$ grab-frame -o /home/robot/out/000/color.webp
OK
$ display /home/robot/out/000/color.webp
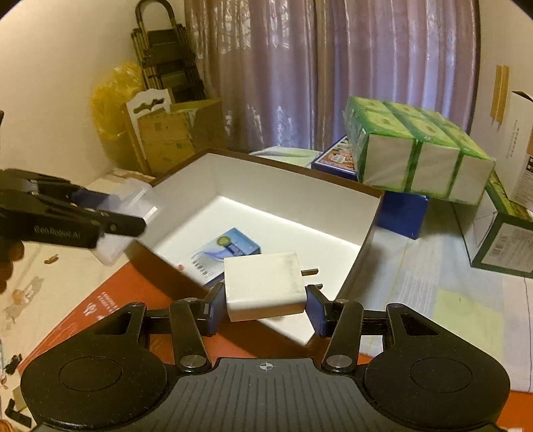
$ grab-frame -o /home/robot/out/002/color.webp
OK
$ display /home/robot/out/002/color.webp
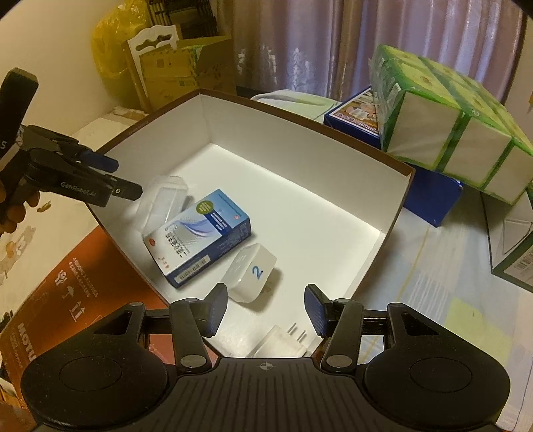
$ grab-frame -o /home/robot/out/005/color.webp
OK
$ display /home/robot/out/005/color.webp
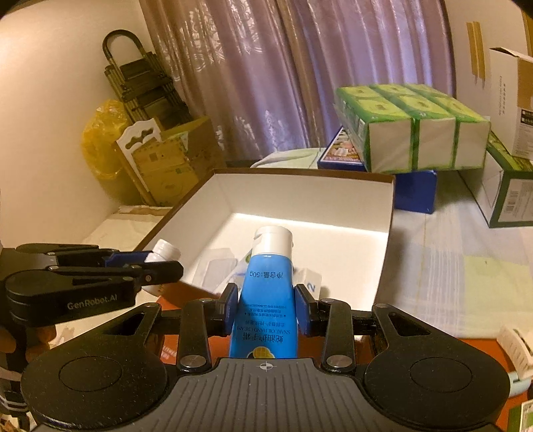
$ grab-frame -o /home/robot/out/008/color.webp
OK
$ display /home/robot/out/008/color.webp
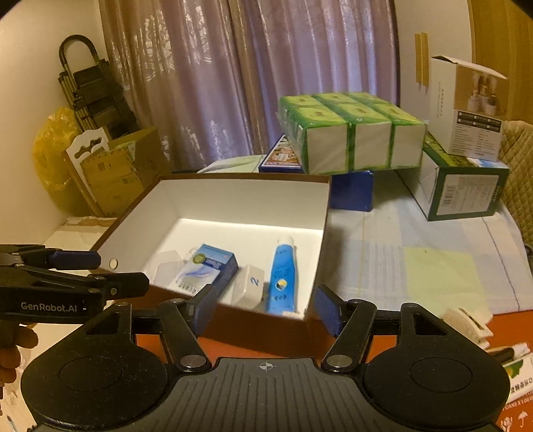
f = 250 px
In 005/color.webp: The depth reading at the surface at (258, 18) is 102 cm.
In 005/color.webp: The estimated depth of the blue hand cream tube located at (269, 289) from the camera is 13 cm.
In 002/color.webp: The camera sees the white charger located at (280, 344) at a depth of 23 cm.
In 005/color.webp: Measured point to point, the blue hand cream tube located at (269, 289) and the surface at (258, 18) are 150 cm apart.
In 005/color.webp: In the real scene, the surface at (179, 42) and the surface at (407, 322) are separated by 182 cm, point to point.
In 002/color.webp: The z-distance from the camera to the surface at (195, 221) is 28 cm.
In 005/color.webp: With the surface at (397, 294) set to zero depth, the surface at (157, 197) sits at 94 cm.
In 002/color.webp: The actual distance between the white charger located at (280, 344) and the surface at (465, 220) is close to 36 cm.
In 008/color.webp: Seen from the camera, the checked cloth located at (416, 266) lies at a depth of 35 cm.
